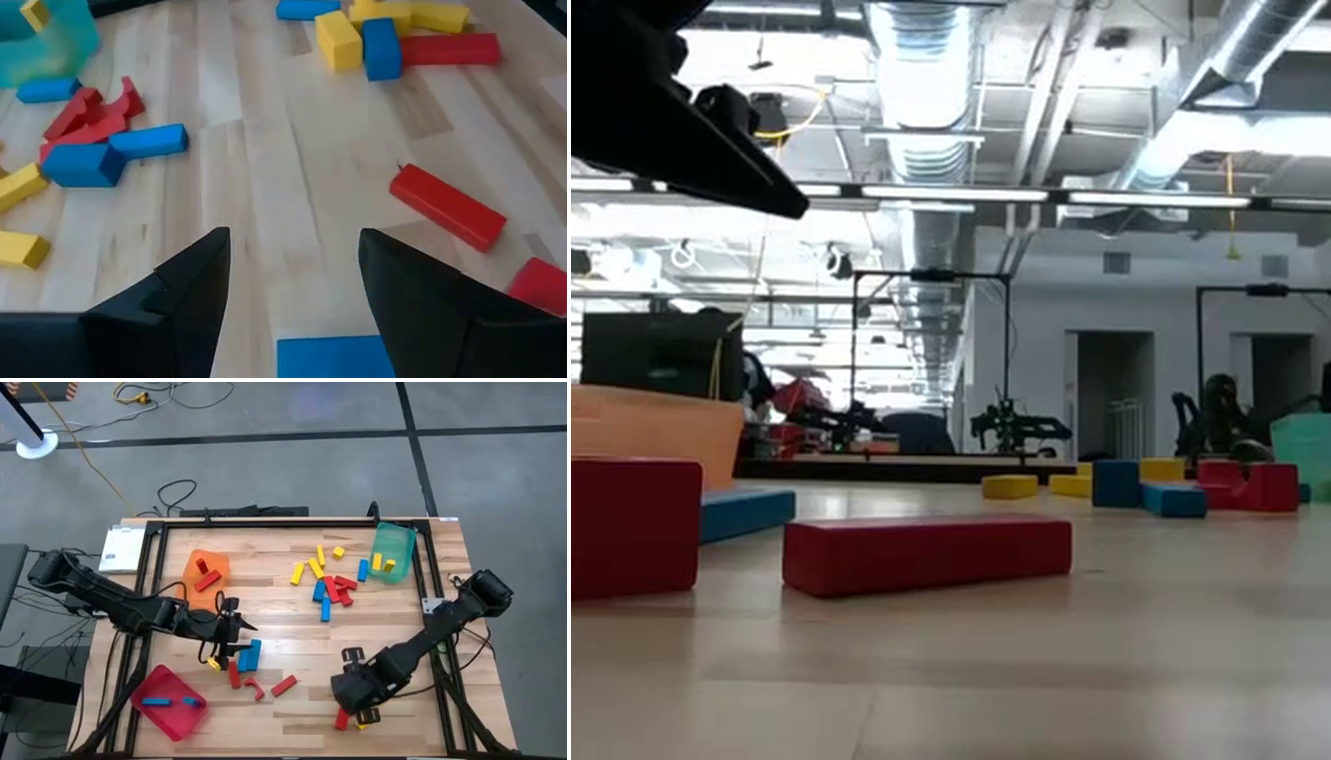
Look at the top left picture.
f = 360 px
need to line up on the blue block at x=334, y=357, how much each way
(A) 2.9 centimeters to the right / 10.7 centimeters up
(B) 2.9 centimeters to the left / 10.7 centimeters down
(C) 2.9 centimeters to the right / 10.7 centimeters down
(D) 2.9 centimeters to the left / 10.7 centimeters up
C
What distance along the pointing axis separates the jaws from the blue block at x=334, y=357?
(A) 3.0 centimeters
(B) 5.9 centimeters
B
